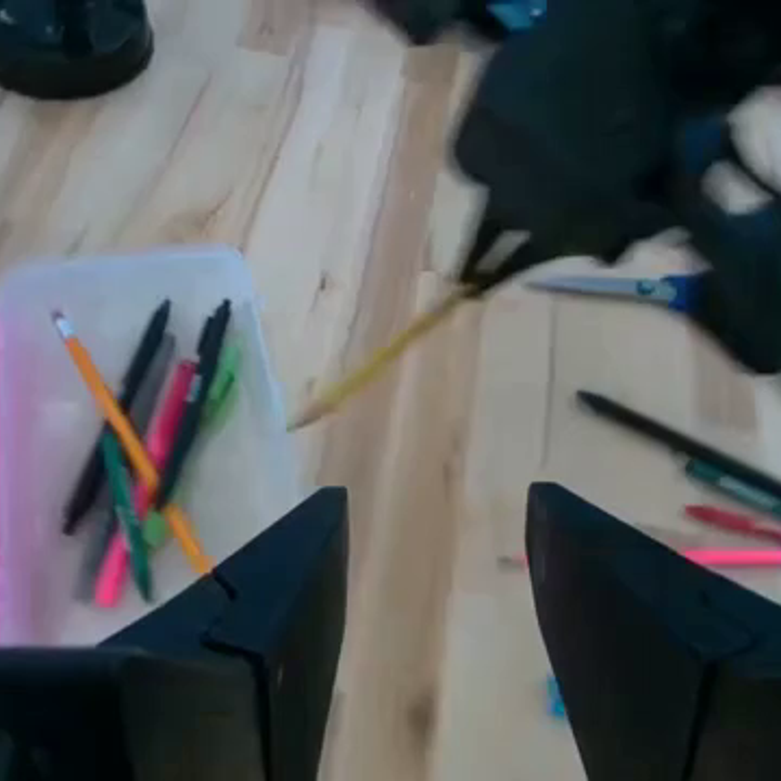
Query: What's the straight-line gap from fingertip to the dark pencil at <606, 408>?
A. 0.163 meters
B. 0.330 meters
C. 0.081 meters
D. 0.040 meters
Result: B. 0.330 meters
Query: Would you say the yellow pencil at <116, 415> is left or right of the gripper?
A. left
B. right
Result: A. left
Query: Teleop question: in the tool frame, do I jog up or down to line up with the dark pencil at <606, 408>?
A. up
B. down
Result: B. down
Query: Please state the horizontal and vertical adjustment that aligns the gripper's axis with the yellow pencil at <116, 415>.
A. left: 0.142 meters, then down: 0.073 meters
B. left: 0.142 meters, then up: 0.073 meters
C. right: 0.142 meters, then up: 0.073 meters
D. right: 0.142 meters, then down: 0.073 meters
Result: A. left: 0.142 meters, then down: 0.073 meters
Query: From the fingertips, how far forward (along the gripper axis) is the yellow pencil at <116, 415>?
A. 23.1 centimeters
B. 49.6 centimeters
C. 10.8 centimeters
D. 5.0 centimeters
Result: A. 23.1 centimeters
